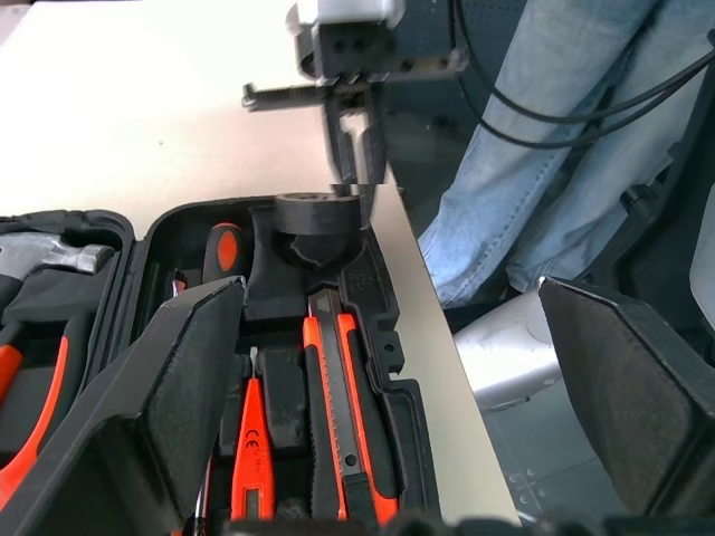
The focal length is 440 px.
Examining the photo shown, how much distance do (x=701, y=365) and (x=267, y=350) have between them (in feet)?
0.623

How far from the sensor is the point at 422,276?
0.944 feet

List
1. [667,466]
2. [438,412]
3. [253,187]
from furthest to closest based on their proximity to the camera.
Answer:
[253,187]
[438,412]
[667,466]

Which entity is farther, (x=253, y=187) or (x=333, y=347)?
(x=253, y=187)

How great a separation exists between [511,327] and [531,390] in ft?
0.210

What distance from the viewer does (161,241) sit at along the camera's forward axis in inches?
10.68

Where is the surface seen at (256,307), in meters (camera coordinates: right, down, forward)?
(-0.055, 0.021, 0.244)

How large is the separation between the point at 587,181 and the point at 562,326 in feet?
2.574

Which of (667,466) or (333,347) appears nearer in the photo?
(667,466)

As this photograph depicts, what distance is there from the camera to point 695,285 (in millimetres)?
313

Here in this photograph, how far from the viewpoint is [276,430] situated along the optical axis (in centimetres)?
20.1

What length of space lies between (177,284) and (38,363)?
7.8 centimetres

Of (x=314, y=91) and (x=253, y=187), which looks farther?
(x=253, y=187)

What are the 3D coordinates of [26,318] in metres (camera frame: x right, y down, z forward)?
(-0.176, 0.026, 0.233)

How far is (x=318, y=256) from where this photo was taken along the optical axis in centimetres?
27.3

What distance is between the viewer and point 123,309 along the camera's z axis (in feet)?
0.759

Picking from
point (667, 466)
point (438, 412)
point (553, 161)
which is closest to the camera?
point (667, 466)

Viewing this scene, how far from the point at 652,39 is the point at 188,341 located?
73.1 cm

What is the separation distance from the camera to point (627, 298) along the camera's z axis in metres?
0.079

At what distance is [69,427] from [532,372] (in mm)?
410

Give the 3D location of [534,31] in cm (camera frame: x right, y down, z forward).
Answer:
(24.8, -33.2, 60.8)

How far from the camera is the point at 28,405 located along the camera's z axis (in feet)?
0.671

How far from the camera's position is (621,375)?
7.3 centimetres
